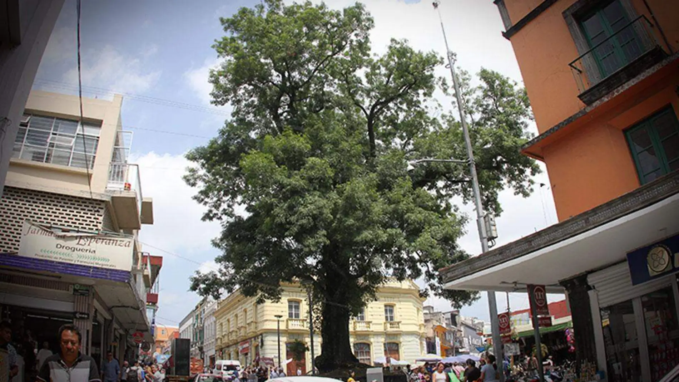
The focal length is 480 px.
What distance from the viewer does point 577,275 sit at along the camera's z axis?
434 inches

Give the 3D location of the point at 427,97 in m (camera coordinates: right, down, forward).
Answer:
(4.16, -4.42, 22.73)

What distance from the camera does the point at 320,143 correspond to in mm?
19922

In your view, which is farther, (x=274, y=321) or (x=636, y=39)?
(x=274, y=321)

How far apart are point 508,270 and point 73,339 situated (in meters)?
8.31

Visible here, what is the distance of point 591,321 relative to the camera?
10508 mm

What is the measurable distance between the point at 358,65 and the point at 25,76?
19171 millimetres

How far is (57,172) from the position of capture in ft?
49.4

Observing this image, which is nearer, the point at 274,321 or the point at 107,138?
the point at 107,138

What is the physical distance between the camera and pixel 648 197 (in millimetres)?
7148

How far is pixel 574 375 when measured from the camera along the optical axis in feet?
36.9

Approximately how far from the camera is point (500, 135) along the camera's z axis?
1950cm

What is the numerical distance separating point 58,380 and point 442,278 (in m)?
8.73

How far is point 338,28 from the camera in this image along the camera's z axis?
2175 cm

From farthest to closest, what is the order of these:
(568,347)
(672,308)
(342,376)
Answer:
(568,347) > (342,376) > (672,308)

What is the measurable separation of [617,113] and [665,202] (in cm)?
429

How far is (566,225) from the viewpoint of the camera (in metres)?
8.49

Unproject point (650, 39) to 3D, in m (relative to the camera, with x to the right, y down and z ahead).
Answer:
(6.21, -3.01, 9.63)

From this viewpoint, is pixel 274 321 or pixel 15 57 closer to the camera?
pixel 15 57

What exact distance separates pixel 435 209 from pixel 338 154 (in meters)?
4.83

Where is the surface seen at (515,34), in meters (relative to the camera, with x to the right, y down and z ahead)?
(4.77, -4.24, 13.10)

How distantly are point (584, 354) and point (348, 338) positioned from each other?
12.0 metres

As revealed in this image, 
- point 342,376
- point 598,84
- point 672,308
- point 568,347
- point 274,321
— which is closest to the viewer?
point 672,308
